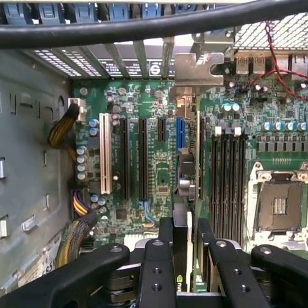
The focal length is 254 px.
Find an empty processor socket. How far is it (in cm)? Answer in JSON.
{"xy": [278, 199], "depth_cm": 29.0}
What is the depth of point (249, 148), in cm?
28.4
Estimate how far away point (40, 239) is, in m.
0.21
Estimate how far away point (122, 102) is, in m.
0.28
